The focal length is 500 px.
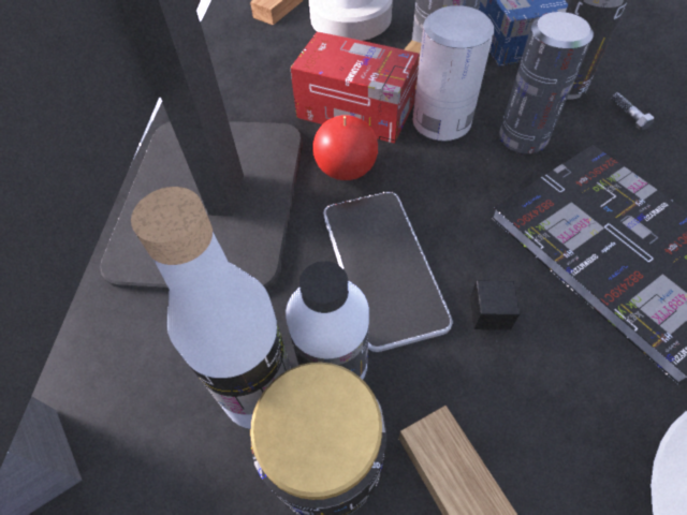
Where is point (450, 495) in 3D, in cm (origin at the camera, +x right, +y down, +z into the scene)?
(7.3, 16.2, 33.7)

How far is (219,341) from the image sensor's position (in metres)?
0.262

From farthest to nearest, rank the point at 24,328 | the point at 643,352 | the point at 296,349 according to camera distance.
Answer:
1. the point at 643,352
2. the point at 296,349
3. the point at 24,328

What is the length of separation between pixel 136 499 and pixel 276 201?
0.929ft

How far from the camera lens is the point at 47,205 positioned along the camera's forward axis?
10.04 inches

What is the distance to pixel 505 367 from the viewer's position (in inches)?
16.04

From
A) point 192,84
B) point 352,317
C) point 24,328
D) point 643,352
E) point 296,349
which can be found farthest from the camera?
point 643,352

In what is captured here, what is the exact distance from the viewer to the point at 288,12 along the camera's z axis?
0.703 metres

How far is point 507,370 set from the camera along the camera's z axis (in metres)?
0.406

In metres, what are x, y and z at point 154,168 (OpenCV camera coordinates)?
(-0.202, -0.094, 0.529)

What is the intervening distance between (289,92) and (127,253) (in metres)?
0.278

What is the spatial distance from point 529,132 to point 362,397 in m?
0.347

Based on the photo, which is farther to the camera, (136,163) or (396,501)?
(136,163)

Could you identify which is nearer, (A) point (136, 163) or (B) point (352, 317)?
(B) point (352, 317)

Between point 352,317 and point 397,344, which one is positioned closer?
point 352,317

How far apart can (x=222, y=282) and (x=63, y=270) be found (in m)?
0.097

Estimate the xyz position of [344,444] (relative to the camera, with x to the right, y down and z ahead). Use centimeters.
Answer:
(0.0, 10.8, 28.7)

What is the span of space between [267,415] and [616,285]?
0.318 metres

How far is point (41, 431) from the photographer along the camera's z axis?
1.145ft

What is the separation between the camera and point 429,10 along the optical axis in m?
0.579

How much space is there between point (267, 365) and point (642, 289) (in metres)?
0.329

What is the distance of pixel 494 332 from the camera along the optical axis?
425 mm

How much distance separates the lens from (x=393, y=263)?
0.456m
